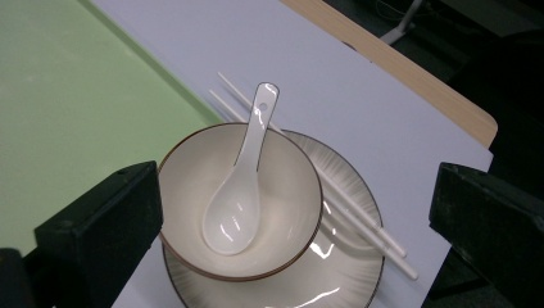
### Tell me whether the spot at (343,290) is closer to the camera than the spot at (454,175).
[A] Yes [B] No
B

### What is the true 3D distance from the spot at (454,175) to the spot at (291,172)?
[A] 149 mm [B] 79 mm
A

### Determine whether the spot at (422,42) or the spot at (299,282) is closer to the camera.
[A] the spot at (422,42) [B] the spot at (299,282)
B

